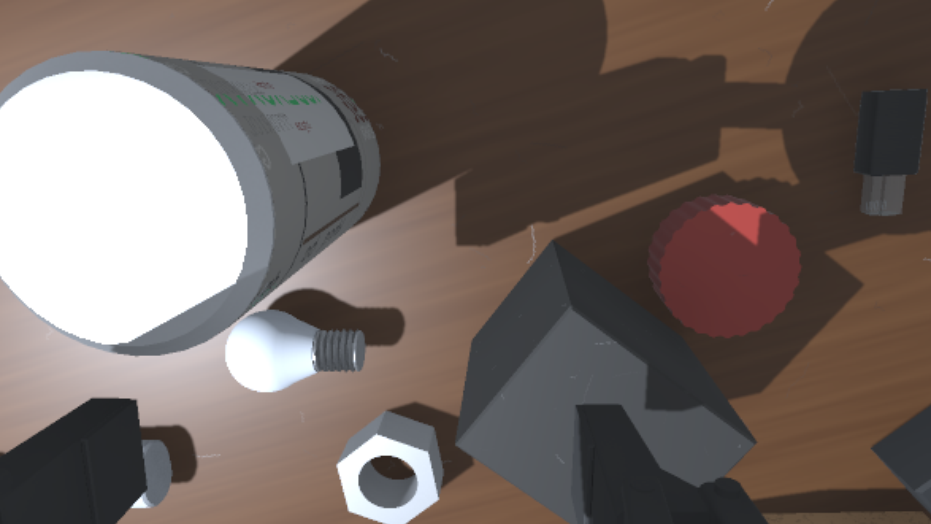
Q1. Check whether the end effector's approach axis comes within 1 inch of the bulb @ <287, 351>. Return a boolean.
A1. False

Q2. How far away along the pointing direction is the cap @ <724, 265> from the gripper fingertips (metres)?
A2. The cap @ <724, 265> is 0.088 metres ahead.

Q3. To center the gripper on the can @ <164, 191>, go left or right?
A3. Left, I think.

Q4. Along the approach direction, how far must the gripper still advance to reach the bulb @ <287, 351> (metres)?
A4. Estimated 0.089 metres.

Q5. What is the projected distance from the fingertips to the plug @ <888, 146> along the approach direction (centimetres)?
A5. Around 9.2 centimetres to go.

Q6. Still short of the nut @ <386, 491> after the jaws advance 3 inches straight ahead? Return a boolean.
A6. True

